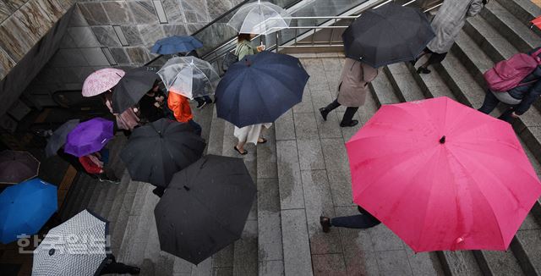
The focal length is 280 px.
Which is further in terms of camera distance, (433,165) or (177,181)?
(177,181)

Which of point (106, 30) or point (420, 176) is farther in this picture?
point (106, 30)

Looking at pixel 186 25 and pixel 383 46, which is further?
pixel 186 25

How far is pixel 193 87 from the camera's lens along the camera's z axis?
496 cm

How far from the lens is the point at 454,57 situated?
6043mm

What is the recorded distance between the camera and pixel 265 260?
4238mm

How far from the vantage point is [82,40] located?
8.95m

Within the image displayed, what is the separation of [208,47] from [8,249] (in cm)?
786

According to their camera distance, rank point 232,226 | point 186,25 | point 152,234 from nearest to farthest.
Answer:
1. point 232,226
2. point 152,234
3. point 186,25

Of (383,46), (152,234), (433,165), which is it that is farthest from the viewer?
(152,234)

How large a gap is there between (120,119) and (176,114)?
148cm

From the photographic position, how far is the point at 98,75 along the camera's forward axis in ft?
19.1

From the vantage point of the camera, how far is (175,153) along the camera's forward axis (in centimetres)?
394

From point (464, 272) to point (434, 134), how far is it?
8.20 ft

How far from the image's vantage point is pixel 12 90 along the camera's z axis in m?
8.46

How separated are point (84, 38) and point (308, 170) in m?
8.50

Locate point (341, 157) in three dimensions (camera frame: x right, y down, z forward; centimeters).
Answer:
(134, 36, 528)

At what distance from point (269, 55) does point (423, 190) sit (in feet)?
10.1

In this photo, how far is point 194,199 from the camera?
320cm

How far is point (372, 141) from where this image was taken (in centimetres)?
289

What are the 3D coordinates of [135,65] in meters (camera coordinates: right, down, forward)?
(-4.60, -2.47, 9.52)

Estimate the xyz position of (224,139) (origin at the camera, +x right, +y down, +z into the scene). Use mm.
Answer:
(-1004, 28, 6074)

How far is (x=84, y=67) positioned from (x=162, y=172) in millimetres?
8445
